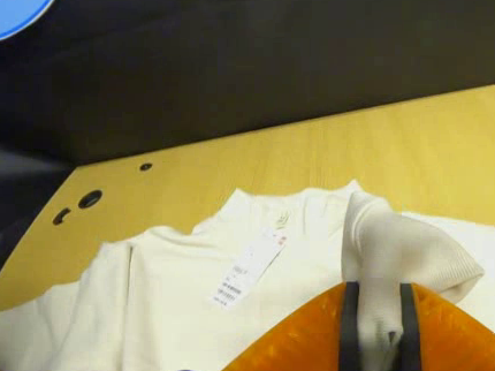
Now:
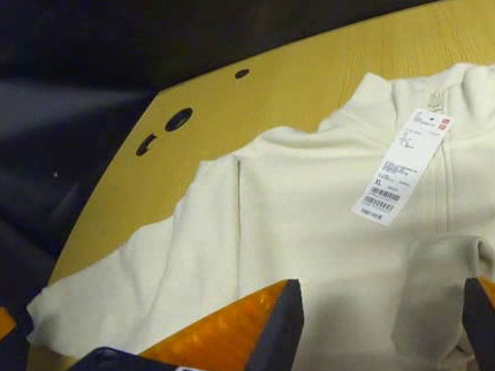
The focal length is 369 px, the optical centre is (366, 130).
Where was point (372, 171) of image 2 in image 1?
[224, 270]
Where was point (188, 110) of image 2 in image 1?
[98, 191]
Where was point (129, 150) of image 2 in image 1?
[47, 218]
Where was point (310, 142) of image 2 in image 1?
[184, 241]
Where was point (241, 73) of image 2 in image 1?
[145, 165]
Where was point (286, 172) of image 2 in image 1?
[164, 261]
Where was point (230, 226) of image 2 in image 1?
[120, 299]
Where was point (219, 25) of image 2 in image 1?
[129, 121]
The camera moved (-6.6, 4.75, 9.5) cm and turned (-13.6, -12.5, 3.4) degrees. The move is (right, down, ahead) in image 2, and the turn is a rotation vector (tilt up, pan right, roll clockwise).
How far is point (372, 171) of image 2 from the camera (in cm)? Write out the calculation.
Match in image 1: (224, 270)
Lens distortion: too large to triangulate
Depth by eye ≈ 30.0 cm
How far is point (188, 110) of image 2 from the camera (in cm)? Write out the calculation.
Match in image 1: (98, 191)
Lens distortion: too large to triangulate
Depth by eye ≈ 54.6 cm
